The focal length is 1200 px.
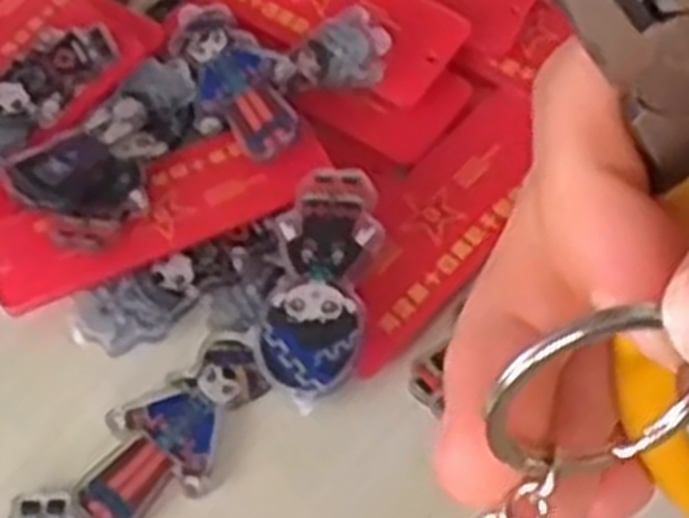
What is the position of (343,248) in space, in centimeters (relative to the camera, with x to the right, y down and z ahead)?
(0.0, -0.2, 27.5)

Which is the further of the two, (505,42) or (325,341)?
(505,42)

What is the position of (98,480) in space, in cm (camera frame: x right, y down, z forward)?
(-5.3, 4.8, 26.3)

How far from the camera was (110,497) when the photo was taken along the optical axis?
0.858 feet

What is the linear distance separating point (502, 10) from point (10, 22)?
13.6 cm

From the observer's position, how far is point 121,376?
27.5 cm

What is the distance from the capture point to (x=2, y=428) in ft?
0.90

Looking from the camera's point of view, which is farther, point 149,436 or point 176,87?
point 176,87

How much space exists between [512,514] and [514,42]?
0.18 metres

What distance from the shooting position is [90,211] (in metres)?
0.29

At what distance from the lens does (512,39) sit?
310 millimetres

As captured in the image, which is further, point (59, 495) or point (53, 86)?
point (53, 86)

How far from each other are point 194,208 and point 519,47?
3.70 inches

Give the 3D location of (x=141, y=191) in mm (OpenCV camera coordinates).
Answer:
(-49, -16, 291)

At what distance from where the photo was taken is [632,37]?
132 mm

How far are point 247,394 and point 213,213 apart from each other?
4.6 centimetres

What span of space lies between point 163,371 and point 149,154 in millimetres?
58

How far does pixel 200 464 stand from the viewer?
0.26 m

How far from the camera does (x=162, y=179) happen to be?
297mm

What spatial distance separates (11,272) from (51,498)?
0.183ft

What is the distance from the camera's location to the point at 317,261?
0.903ft
